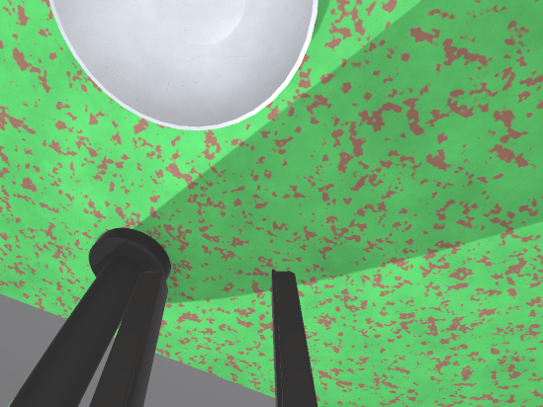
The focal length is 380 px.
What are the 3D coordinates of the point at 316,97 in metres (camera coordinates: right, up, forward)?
(0.036, 0.085, 0.305)

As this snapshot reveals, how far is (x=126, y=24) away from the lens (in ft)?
0.92

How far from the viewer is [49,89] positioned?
0.33 meters

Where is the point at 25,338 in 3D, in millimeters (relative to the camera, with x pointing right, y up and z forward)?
(-1320, -724, 2000)

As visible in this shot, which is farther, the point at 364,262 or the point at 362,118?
the point at 364,262

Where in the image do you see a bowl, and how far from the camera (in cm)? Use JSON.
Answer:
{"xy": [186, 31], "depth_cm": 28.6}

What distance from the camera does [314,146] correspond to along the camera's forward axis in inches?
12.95

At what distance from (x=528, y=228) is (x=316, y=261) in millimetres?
191

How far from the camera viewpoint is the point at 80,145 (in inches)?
14.13

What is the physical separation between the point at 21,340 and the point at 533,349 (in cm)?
235.4

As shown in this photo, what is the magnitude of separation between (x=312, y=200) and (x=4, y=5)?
30.6cm

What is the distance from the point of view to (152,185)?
1.224 ft

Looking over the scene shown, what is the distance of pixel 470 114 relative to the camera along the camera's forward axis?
298 mm

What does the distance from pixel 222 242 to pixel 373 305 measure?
0.18 meters

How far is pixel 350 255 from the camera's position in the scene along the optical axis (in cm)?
38.8

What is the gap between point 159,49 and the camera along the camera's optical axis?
0.29 metres
